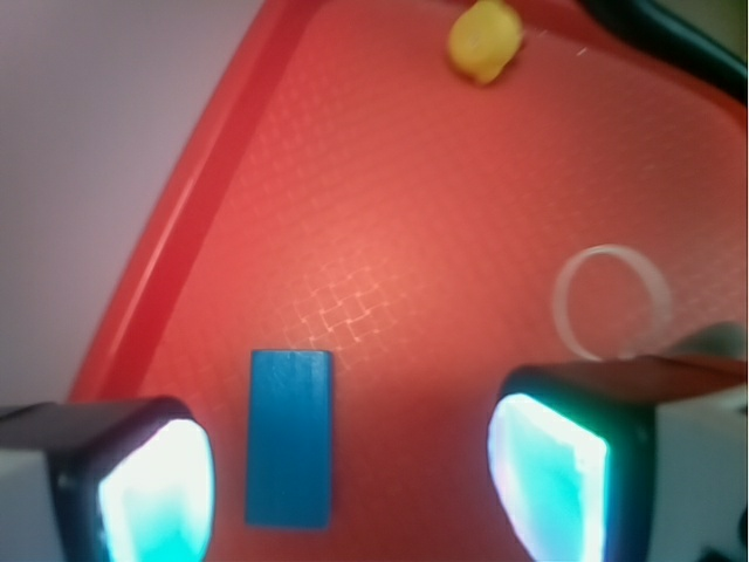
Input: How wide must the gripper open to fit around the blue block (millimeters)?
Output: 28
Input: distance from camera to the blue block (millimeters)?
Output: 132
Input: Give an estimate of the overall length of the blue block. I need it in millimeters.
Output: 59
